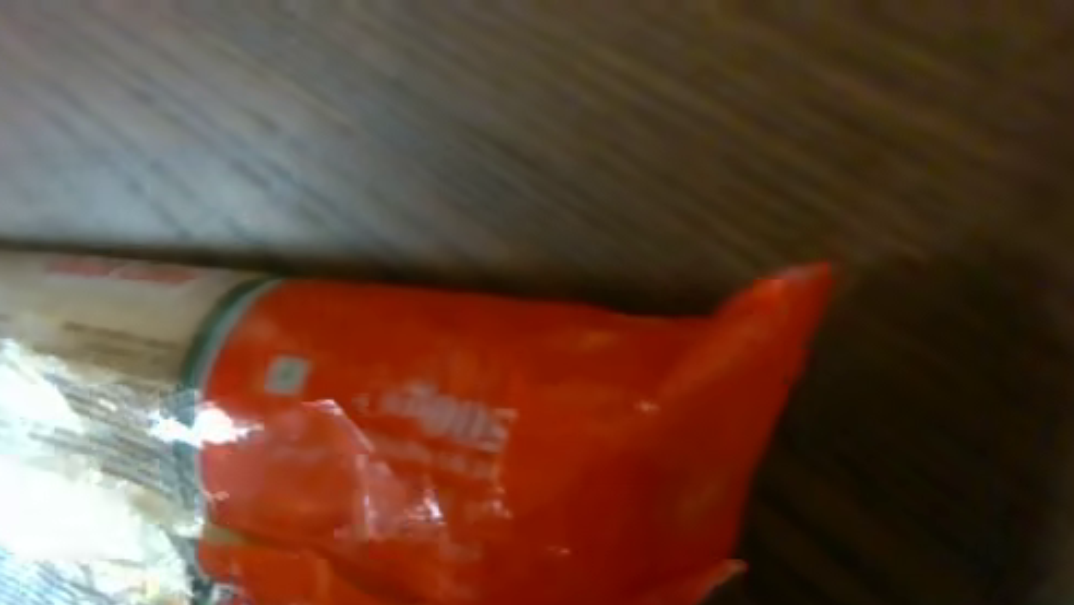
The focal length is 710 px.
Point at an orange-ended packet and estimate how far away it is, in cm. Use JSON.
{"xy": [479, 455], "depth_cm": 6.8}
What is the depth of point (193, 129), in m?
0.118
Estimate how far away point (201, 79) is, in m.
0.114
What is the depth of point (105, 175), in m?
0.134
